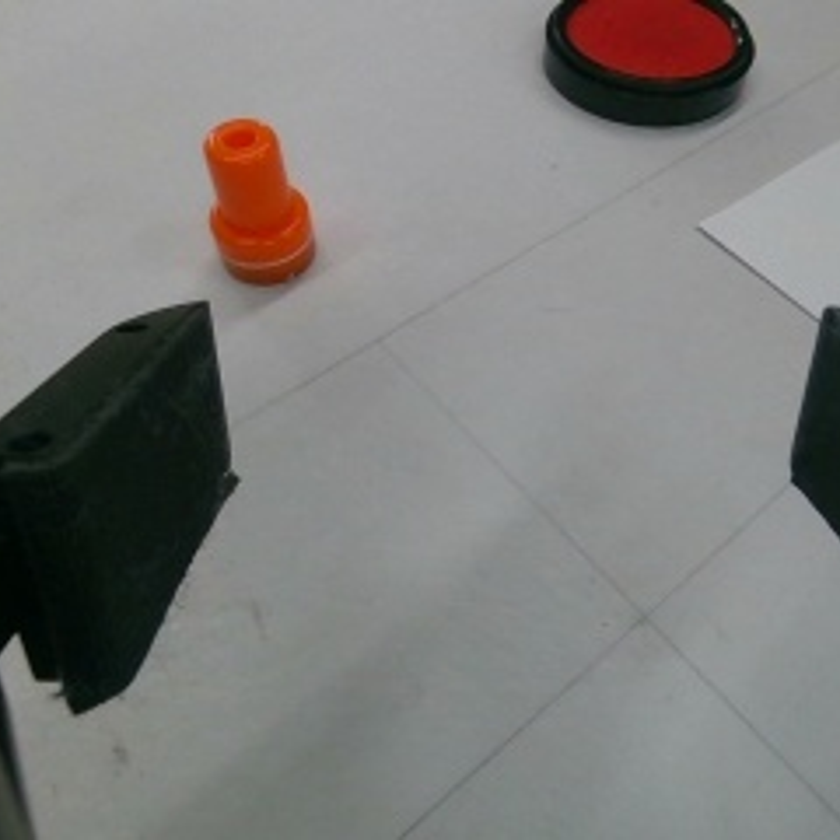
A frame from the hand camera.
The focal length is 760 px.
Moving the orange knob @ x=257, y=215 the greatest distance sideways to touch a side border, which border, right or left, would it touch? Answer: Right.
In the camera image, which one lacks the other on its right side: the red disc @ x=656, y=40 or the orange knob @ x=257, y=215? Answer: The red disc.
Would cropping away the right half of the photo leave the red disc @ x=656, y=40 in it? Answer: No.
